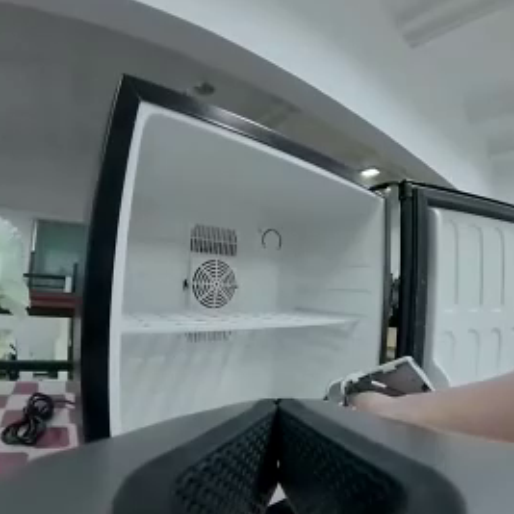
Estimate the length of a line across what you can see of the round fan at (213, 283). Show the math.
Real size ≈ 7.7 cm
Edge pixels: (197, 301), (229, 268)
Apparent size = √((229 − 197)² + (301 − 268)²) = 46 px
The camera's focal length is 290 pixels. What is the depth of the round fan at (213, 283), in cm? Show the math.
Depth = focal length × real size / apparent size = 290 × 7.7 / 46 = 48.5 cm
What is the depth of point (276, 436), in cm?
9.9
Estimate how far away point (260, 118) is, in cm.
321.6
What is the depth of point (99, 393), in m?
0.19
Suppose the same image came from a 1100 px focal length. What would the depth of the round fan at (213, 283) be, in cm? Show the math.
Depth = focal length × real size / apparent size = 1100 × 7.7 / 46 = 184.1 cm
